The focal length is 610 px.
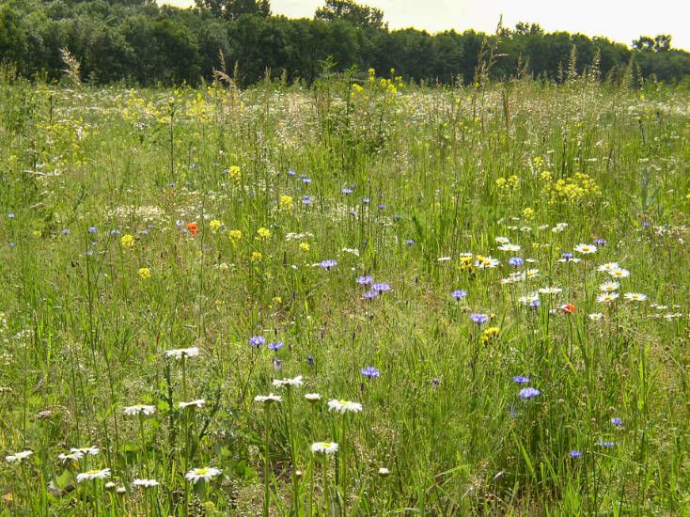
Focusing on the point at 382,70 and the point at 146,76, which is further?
the point at 382,70

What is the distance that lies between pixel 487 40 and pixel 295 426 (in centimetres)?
383

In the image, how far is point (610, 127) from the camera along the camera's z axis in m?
6.79

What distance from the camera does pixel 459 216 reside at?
4062mm

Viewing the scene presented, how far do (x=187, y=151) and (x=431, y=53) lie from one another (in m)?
70.8

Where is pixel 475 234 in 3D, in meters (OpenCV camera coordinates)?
(0.85, -0.16, 4.03)

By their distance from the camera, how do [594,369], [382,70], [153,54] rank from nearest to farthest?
[594,369], [153,54], [382,70]

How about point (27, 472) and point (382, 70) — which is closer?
point (27, 472)

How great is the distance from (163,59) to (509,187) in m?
42.4

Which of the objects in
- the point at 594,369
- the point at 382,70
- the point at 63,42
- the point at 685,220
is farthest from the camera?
the point at 382,70

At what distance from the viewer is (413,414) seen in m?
1.96

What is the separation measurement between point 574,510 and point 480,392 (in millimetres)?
542

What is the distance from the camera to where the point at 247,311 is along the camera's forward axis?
321cm

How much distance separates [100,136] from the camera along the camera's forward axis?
7.90 meters

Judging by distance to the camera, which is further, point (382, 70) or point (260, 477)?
point (382, 70)

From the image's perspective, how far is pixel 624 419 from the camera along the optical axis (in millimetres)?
1954

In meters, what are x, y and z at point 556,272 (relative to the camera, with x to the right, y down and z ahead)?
(1.12, 0.07, 3.24)

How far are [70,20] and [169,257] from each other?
45.3m

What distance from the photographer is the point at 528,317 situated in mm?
2598

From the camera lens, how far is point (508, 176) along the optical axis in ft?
16.9

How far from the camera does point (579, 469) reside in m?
1.82

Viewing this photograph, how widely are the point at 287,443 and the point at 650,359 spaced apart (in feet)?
4.56

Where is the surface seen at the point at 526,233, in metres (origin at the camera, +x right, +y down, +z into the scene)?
(1.17, -0.16, 3.96)
